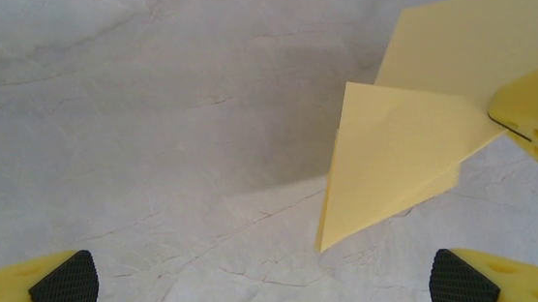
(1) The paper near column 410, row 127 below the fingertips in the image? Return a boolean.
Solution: false
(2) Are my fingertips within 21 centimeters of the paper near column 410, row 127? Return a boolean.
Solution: true
